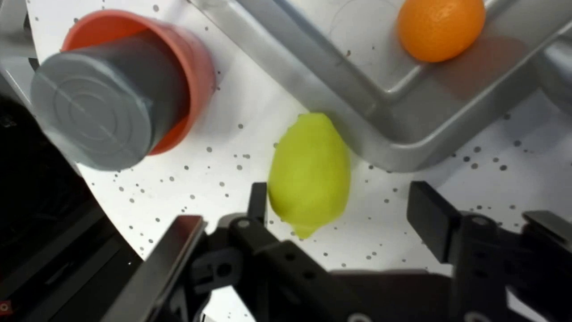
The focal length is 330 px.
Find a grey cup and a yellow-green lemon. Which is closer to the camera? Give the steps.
Grey cup: at (94, 107), depth ≈ 10.9 cm
Yellow-green lemon: at (310, 171), depth ≈ 14.1 cm
Compare the depths: 10.9 < 14.1
Closer to the camera: grey cup
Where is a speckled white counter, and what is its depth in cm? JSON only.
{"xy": [178, 197], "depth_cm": 20.1}
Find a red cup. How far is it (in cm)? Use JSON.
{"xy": [196, 75], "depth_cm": 13.2}
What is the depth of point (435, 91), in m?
0.17
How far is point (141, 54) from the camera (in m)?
0.12
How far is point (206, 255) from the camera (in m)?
0.11
